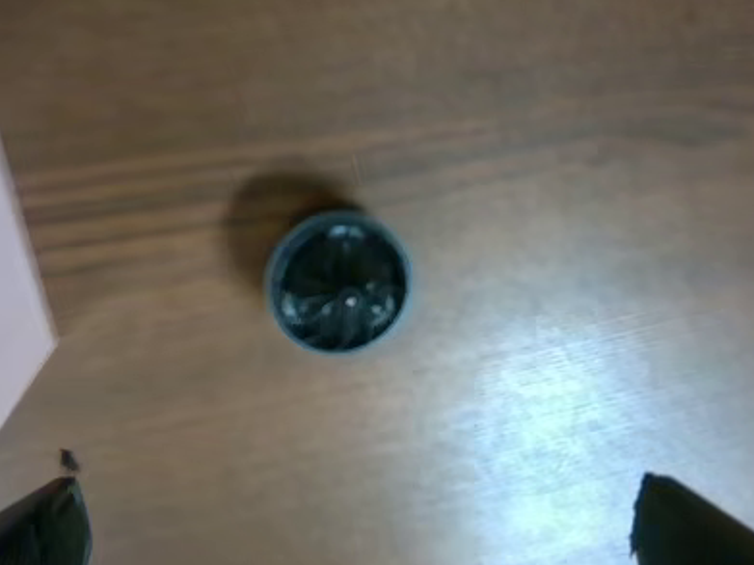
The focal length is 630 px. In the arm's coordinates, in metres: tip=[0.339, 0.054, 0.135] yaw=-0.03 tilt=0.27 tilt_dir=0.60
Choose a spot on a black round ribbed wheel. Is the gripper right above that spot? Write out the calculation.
Black round ribbed wheel: at (340, 267)
Spot straight below the gripper: (268, 288)
Error right in the image ≈ 0.025 m
Error up in the image ≈ 0.007 m
Image right, in the arm's axes = (cos(yaw), sin(yaw)) = (cos(-0.03), sin(-0.03)) = (1.000, -0.030)
Image up, in the arm's axes = (-sin(yaw), cos(yaw)) = (0.030, 1.000)
Move = error right * image right + error up * image up = 0.025 * (1.000, -0.030) + 0.007 * (0.030, 1.000) = (0.025, 0.006) m
Target = tip + move = (0.339, 0.054) + (0.025, 0.006) = (0.364, 0.060) m
Distance to move = sqrt(0.025^2 + 0.006^2) = 0.026 m
Lined up (within 0.02 m)? 0.026 >= 0.02, so no
